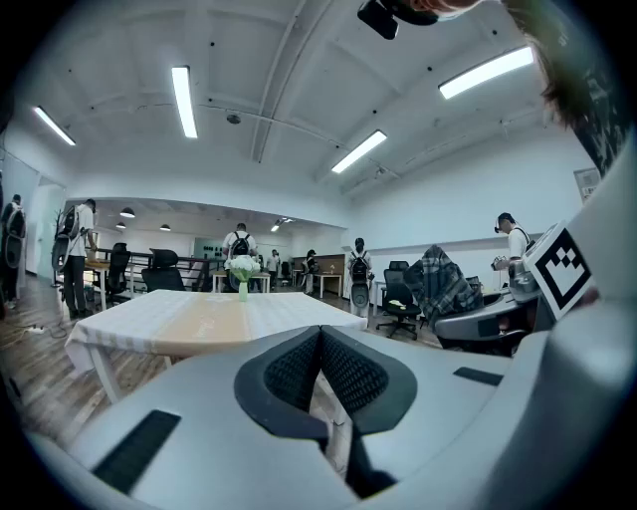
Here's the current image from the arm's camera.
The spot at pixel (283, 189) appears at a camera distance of 375 cm.
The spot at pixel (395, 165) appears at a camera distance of 313 cm.
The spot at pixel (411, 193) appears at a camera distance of 311 cm.
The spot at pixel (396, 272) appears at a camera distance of 257 cm.
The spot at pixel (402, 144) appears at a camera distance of 249 cm.
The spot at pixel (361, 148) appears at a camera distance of 222 cm.
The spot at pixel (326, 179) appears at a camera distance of 425 cm.
